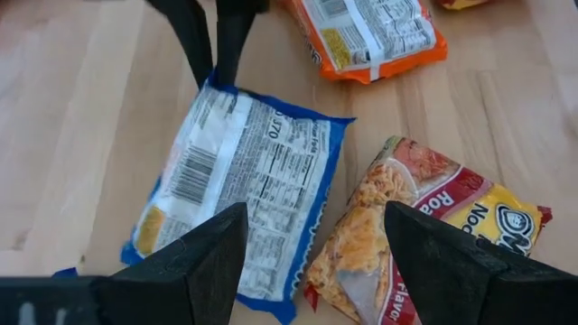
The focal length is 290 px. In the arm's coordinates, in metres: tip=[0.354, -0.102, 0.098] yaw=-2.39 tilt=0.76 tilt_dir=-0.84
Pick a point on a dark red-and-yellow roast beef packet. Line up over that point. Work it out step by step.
Dark red-and-yellow roast beef packet: at (441, 200)
Spot straight below the gripper: (306, 245)
Gap right in the picture ~ 0.083 m
Gap up in the picture ~ 0.024 m
Picture right, in the arm's axes = (cos(yaw), sin(yaw)) = (cos(-2.39), sin(-2.39)) = (-0.731, -0.683)
Picture up, in the arm's axes = (-sin(yaw), cos(yaw)) = (0.683, -0.731)
Move = gap right * picture right + gap up * picture up = 0.083 * (-0.731, -0.683) + 0.024 * (0.683, -0.731) = (-0.044, -0.074) m
New position = tip + move = (0.354, -0.102) + (-0.044, -0.074) = (0.310, -0.176) m
Distance to move = sqrt((-0.044)**2 + (-0.074)**2) = 0.086 m
Lined up before the move (within 0.02 m)? 0.086 >= 0.02, so no
